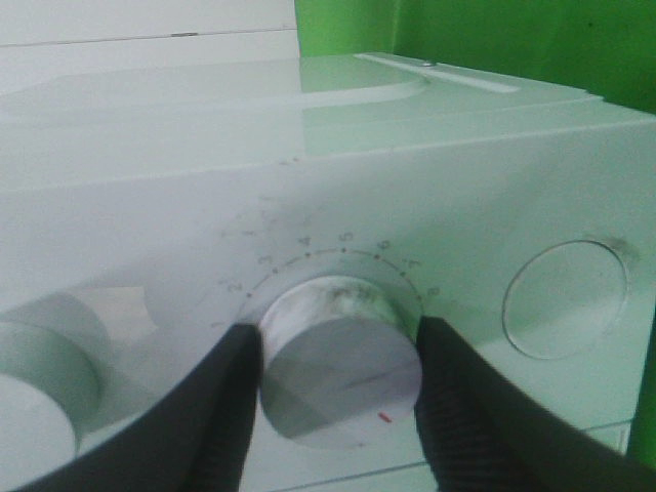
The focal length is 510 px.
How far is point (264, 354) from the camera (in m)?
0.111
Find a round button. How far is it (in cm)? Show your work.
Pixel: (564, 297)
Opposite edges: (511, 345), (615, 253)
Span in pixels = sqrt((615 - 511)^2 + (345 - 253)^2) = 139 px
Physical span: about 3.5 cm
Depth = focal length * physical span / span in pixels = 510 * 3.5 / 139 = 12.8 cm
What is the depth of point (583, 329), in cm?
14.0
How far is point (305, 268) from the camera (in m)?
0.118
